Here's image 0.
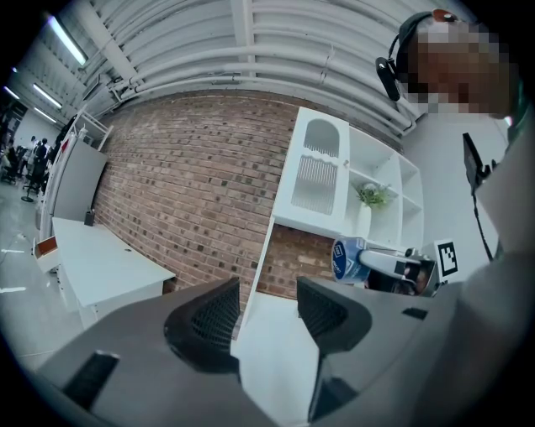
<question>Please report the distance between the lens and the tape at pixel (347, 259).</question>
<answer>204 mm.</answer>
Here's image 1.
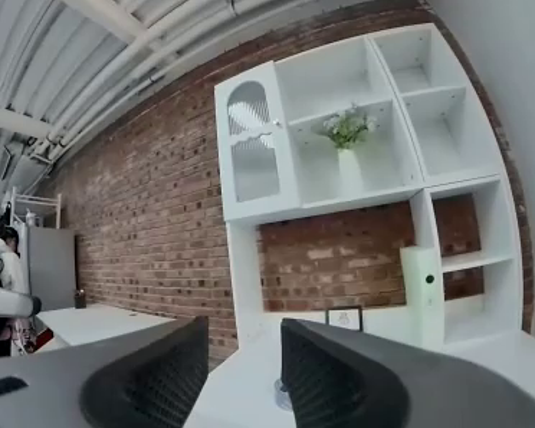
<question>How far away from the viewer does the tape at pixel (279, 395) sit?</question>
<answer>436 mm.</answer>
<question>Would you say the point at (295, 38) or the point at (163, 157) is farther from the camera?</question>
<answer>The point at (163, 157).</answer>
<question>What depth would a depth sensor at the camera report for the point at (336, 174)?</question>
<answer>959 mm.</answer>
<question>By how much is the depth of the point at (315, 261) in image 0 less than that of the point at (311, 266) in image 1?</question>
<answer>242 mm.</answer>
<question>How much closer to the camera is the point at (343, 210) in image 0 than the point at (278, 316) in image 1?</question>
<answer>486 mm.</answer>
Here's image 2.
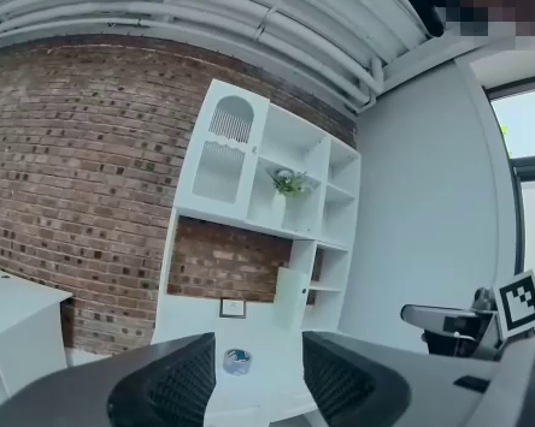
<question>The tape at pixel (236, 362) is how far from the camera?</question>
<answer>444 mm.</answer>
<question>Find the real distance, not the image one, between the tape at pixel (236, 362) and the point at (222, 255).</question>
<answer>684 mm.</answer>
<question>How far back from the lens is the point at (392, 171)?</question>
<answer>1314 mm.</answer>
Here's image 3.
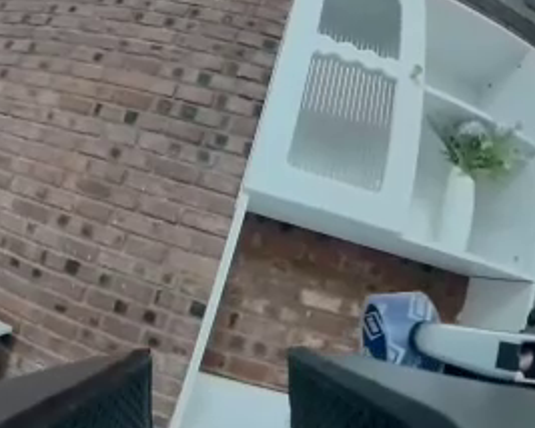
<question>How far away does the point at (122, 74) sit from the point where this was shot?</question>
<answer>860 mm.</answer>
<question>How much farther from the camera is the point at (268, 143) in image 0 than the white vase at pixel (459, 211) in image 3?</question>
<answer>282 mm.</answer>
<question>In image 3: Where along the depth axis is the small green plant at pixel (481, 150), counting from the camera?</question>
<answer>621 mm.</answer>
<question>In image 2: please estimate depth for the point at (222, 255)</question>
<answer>1071 mm.</answer>
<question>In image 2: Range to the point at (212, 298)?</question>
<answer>1011 mm.</answer>
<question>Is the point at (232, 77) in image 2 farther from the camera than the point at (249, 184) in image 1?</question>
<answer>Yes.</answer>
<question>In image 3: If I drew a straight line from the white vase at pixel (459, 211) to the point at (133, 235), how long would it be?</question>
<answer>855 mm.</answer>
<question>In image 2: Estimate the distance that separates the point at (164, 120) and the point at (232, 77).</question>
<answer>634 mm.</answer>
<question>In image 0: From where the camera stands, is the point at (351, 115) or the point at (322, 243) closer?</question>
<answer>The point at (322, 243).</answer>
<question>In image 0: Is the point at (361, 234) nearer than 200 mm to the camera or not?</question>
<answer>No.</answer>
